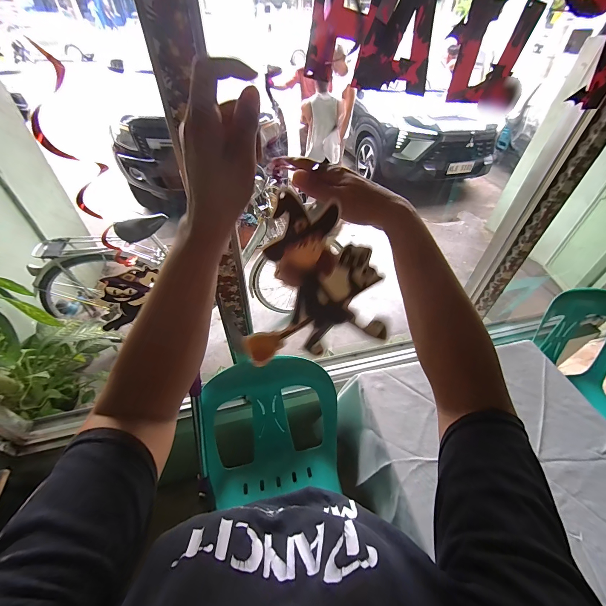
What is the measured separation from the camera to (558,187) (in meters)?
0.641

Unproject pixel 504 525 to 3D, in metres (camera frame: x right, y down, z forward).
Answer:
(0.142, 0.156, 0.200)

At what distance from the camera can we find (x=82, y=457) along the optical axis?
0.239 metres

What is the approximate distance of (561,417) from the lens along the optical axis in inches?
29.22

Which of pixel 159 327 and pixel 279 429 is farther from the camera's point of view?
pixel 279 429

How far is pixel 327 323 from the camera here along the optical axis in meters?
0.297

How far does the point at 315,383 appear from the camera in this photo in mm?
820

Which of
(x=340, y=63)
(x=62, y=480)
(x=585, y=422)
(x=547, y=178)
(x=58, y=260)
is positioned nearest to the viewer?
(x=62, y=480)

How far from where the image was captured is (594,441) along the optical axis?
69.6 centimetres

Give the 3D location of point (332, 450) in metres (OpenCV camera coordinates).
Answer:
(0.096, 0.464, 0.911)

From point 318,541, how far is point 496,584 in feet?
0.494

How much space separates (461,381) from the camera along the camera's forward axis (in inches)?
11.11

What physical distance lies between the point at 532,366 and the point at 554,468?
0.983ft

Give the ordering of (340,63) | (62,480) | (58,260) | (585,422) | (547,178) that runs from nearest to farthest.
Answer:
(62,480), (340,63), (547,178), (585,422), (58,260)

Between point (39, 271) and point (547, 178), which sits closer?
point (547, 178)

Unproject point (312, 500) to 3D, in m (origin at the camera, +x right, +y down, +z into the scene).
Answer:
(0.015, 0.282, 0.416)

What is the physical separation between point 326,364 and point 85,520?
0.920m

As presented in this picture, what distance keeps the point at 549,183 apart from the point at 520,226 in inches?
4.63

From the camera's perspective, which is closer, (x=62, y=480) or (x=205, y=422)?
(x=62, y=480)

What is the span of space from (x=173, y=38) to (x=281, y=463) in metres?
1.046

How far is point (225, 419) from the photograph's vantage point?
940mm

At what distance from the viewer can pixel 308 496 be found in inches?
16.53

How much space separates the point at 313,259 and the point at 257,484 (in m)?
0.891
